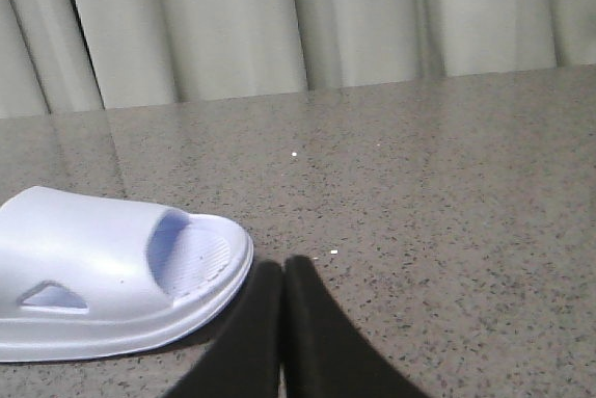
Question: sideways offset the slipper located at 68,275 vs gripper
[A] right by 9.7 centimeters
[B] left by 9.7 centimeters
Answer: [B] left by 9.7 centimeters

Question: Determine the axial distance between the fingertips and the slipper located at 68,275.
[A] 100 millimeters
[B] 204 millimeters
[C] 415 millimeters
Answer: [A] 100 millimeters

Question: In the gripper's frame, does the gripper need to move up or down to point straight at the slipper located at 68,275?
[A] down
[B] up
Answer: [A] down

